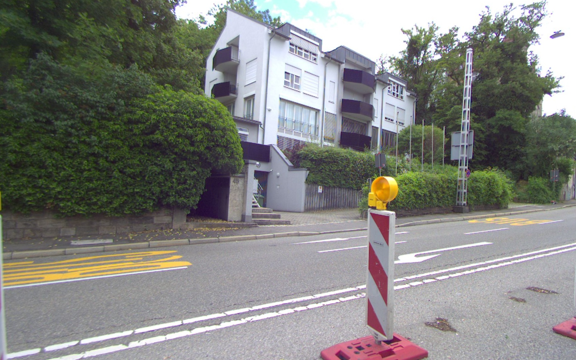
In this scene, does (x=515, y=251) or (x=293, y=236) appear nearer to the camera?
(x=515, y=251)

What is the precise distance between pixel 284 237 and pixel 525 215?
1455 cm

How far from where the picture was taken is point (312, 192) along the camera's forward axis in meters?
20.9

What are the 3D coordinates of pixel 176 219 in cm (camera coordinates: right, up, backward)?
(-353, -120, -1049)

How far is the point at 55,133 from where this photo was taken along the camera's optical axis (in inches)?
331

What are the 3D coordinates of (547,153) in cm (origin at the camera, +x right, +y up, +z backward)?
(2475, 239, -3088)

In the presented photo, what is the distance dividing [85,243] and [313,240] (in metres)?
5.72

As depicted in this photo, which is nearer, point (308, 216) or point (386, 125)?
point (308, 216)

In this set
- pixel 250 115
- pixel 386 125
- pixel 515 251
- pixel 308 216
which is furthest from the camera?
pixel 386 125

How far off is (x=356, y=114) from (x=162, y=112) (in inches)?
980

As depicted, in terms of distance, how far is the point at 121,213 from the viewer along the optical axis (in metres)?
9.77

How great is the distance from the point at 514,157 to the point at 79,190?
39.1m

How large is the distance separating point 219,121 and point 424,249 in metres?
6.56

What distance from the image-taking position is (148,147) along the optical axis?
9.65 metres

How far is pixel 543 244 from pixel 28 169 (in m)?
13.0

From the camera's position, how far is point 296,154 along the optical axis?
22.1 meters

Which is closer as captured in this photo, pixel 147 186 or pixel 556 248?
pixel 556 248

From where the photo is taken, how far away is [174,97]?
32.0 ft

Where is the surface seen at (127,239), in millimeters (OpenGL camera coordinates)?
(-4150, -1489, -8558)

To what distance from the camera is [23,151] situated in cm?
822

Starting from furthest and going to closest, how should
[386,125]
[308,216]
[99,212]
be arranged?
[386,125], [308,216], [99,212]

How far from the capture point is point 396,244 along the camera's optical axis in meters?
8.17

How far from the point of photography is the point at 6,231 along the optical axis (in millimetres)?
8446
